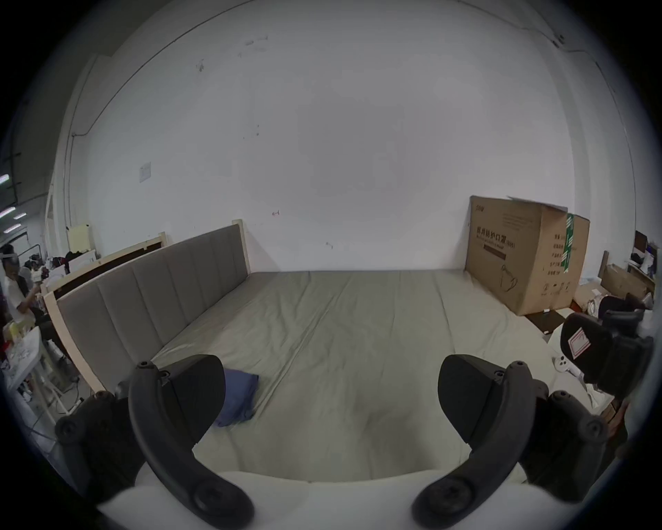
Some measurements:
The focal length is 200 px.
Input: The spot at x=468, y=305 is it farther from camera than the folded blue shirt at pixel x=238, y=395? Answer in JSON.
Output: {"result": true}
